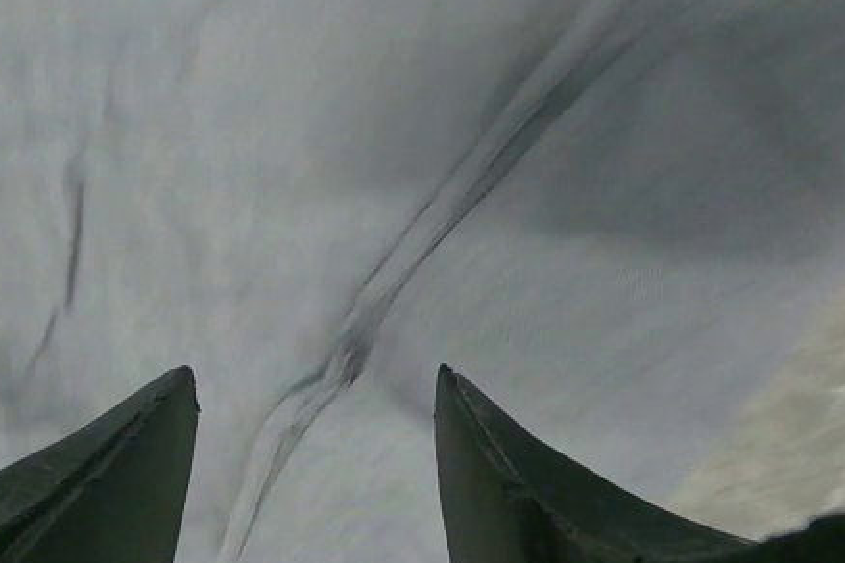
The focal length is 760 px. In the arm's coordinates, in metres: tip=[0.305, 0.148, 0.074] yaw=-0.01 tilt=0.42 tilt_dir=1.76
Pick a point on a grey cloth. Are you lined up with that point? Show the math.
Grey cloth: at (313, 122)
Going straight down, the gripper lands at: (343, 259)
Gap right in the image ~ -0.007 m
Gap up in the image ~ 0.038 m
Image right, in the arm's axes = (cos(yaw), sin(yaw)) = (cos(-0.01), sin(-0.01)) = (1.000, -0.010)
Image up, in the arm's axes = (-sin(yaw), cos(yaw)) = (0.010, 1.000)
Move = gap right * image right + gap up * image up = -0.007 * (1.000, -0.010) + 0.038 * (0.010, 1.000) = (-0.007, 0.038) m
Goal = tip + move = (0.305, 0.148) + (-0.007, 0.038) = (0.298, 0.186) m
Length of the move = sqrt((-0.007)**2 + 0.038**2) = 0.039 m
Lined up (within 0.02 m)? 0.039 >= 0.02, so no
